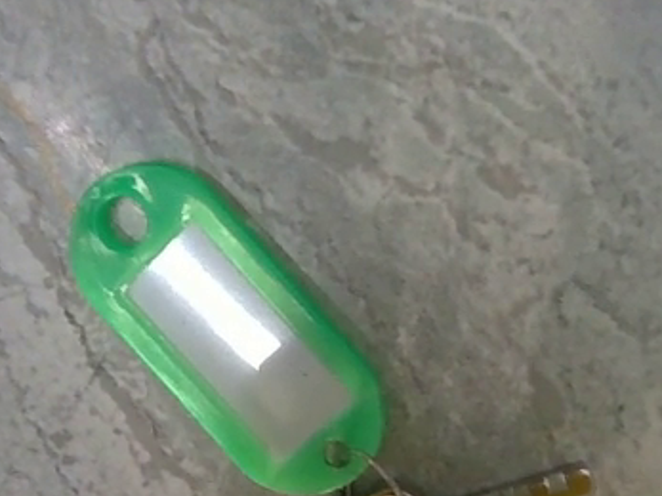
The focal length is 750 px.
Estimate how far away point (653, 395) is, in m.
0.089
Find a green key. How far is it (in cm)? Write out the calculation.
Position in the image: (229, 329)
Endpoints: (98, 182), (359, 471)
Apparent size = sqrt((359 - 98)**2 + (471 - 182)**2) = 389 px
Real size ~ 4.9 cm
Distance from the camera = focal length * real size / apparent size = 750 * 4.9 / 389 = 9.4 cm
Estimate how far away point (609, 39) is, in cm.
8.1
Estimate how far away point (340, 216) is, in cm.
9.0
